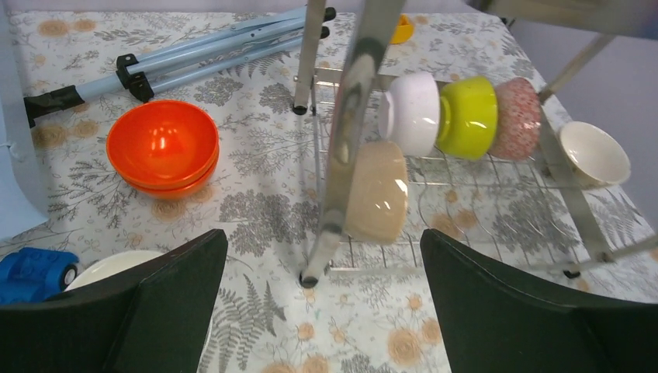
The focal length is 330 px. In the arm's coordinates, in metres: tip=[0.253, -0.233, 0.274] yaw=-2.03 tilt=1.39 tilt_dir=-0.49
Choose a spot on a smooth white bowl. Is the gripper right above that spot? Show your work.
Smooth white bowl: at (410, 109)
Spot straight below the gripper: (279, 319)
Error right in the picture ≈ 0.125 m
Error up in the picture ≈ 0.218 m
Picture right, in the arm's axes = (cos(yaw), sin(yaw)) = (cos(-2.03), sin(-2.03)) = (-0.443, -0.896)
Picture up, in the arm's axes = (-sin(yaw), cos(yaw)) = (0.896, -0.443)
Move = error right × picture right + error up × picture up = 0.125 × (-0.443, -0.896) + 0.218 × (0.896, -0.443) = (0.140, -0.209) m
Goal = tip + move = (0.253, -0.233) + (0.140, -0.209) = (0.393, -0.442) m
Distance to move = √(0.140² + (-0.209)²) = 0.252 m
Lined up (within 0.02 m)? 0.252 ≥ 0.02, so no
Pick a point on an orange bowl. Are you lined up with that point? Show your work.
Orange bowl: at (163, 136)
Spot straight below the gripper: (279, 319)
Error right in the picture ≈ -0.152 m
Error up in the picture ≈ 0.184 m
Picture right, in the arm's axes = (cos(yaw), sin(yaw)) = (cos(-2.03), sin(-2.03)) = (-0.443, -0.896)
Picture up, in the arm's axes = (-sin(yaw), cos(yaw)) = (0.896, -0.443)
Move = error right × picture right + error up × picture up = -0.152 × (-0.443, -0.896) + 0.184 × (0.896, -0.443) = (0.232, 0.055) m
Goal = tip + move = (0.253, -0.233) + (0.232, 0.055) = (0.485, -0.178) m
Distance to move = √(0.232² + 0.055²) = 0.238 m
Lined up (within 0.02 m)? 0.238 ≥ 0.02, so no
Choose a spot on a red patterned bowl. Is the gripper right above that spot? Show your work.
Red patterned bowl: at (517, 135)
Spot straight below the gripper: (279, 319)
Error right in the picture ≈ 0.274 m
Error up in the picture ≈ 0.213 m
Picture right, in the arm's axes = (cos(yaw), sin(yaw)) = (cos(-2.03), sin(-2.03)) = (-0.443, -0.896)
Picture up, in the arm's axes = (-sin(yaw), cos(yaw)) = (0.896, -0.443)
Move = error right × picture right + error up × picture up = 0.274 × (-0.443, -0.896) + 0.213 × (0.896, -0.443) = (0.069, -0.340) m
Goal = tip + move = (0.253, -0.233) + (0.069, -0.340) = (0.322, -0.573) m
Distance to move = √(0.069² + (-0.340)²) = 0.347 m
Lined up (within 0.02 m)? 0.347 ≥ 0.02, so no
